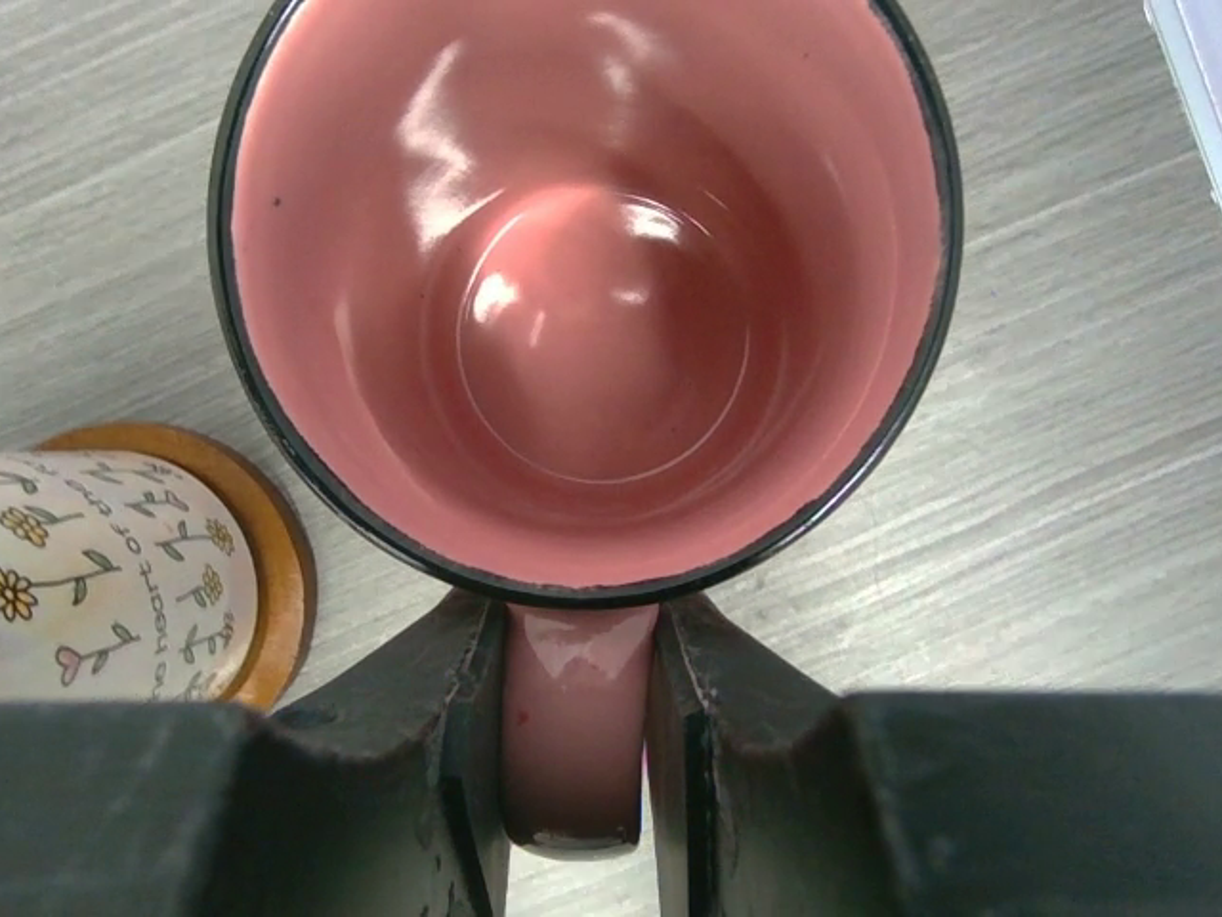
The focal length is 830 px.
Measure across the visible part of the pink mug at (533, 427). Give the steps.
Real size ≈ 7.2 cm
Edges: (270, 427), (900, 427)
Size in the image = 900 − 270 = 630 px
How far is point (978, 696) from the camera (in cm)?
3.4
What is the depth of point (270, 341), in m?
0.098
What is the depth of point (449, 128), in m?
0.121
